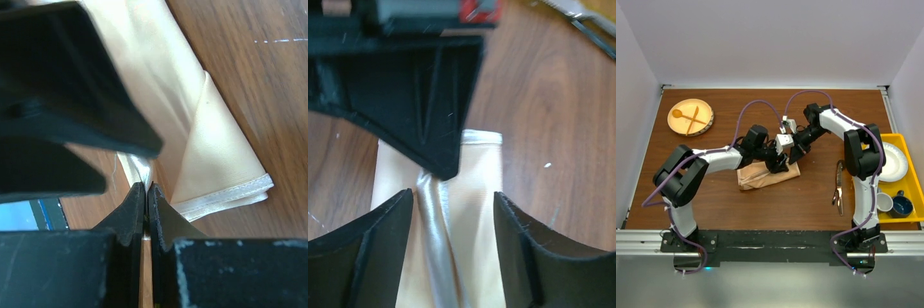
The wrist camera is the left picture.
The gripper's remaining advance to be level with the cloth at pixel x=221, y=160 is 0.019 m.
